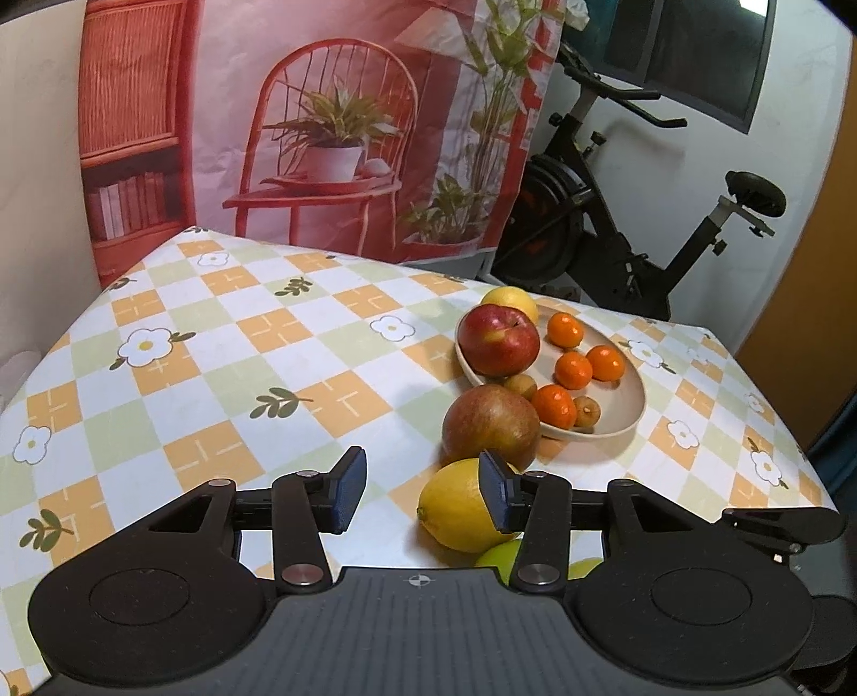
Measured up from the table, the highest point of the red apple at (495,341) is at 60 millimetres.
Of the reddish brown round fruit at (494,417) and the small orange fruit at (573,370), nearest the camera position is the reddish brown round fruit.
